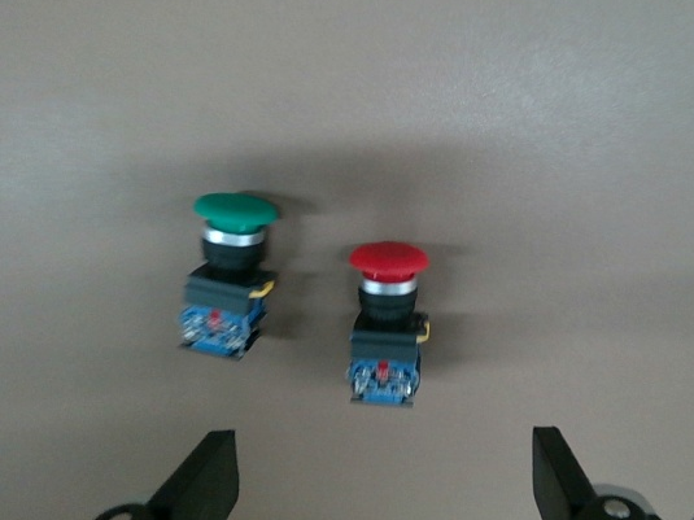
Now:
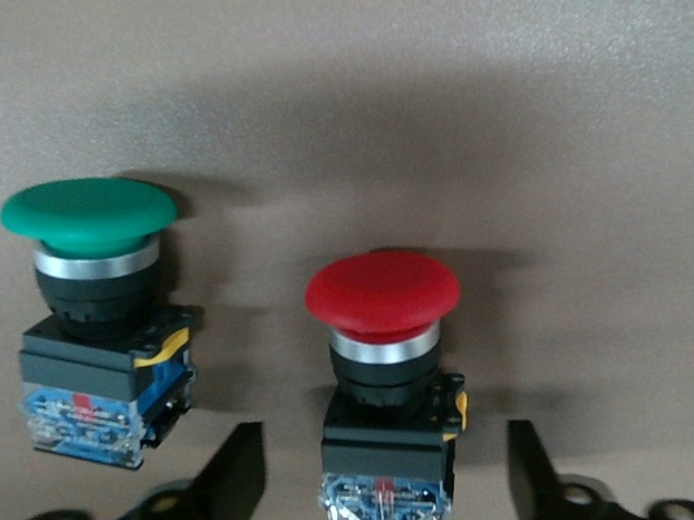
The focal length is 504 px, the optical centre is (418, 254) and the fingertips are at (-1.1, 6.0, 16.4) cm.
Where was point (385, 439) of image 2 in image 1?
[386, 339]
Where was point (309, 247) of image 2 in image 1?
[344, 239]
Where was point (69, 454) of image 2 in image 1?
[200, 350]
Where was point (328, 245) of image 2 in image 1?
[356, 239]
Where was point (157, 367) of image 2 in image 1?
[257, 300]
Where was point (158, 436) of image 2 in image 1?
[249, 344]
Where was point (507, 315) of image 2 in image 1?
[454, 282]
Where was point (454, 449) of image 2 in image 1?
[421, 353]
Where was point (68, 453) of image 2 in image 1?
[199, 349]
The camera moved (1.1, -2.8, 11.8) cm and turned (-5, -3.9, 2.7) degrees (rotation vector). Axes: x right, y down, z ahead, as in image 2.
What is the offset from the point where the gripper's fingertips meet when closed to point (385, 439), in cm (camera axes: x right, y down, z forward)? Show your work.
Match in image 1: (386, 339)
Lens distortion: small
Corrected for the turn = (386, 339) rotated by (5, 3.9, -2.7) degrees = (423, 295)
Shift in y = 295 - 439 = -144 px
Pixels from centre = 295 - 254 = 41 px
Depth = (focal length · move down - pixels from centre · move ahead) / shift = (504 · (-2.8) - 41 · 11.8) / (-144) = (-1411.2 - 483.8) / (-144) = -1895 / (-144) = 13.2 cm
Right of the camera = (x - centre x) · depth / focal length = (385 - 418) · 13.2 / 504 = -0.9 cm
Down from the camera = (y - centre y) · depth / focal length = (439 - 254) · 13.2 / 504 = 4.8 cm
From the fingertips = (right, down, depth) - fingertips = (-0.9, 4.8, 13.2) - (-1.1, 6.0, 16.4) = (0.2, -1.2, -3.2) cm
Between the fingers? maybe
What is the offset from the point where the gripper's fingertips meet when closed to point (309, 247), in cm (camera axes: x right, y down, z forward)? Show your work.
Match in image 1: (344, 239)
Lens distortion: small
Corrected for the turn = (344, 239) rotated by (5, 3.9, -2.7) degrees = (377, 198)
Shift in x = 377 - 309 = 68 px
Pixels from centre = 377 - 418 = -41 px
Depth = (focal length · move right - pixels from centre · move ahead) / shift = (504 · 1.1 - (-41) · 11.8) / 68 = (554.4 - (-483.8)) / 68 = 1038.2 / 68 = 15.3 cm
Right of the camera = (x - centre x) · depth / focal length = (309 - 418) · 15.3 / 504 = -3.3 cm
Down from the camera = (y - centre y) · depth / focal length = (247 - 254) · 15.3 / 504 = -0.2 cm
From the fingertips = (right, down, depth) - fingertips = (-3.3, -0.2, 15.3) - (-1.1, 6.0, 16.4) = (-2.2, -6.2, -1.1) cm
Between the fingers? no
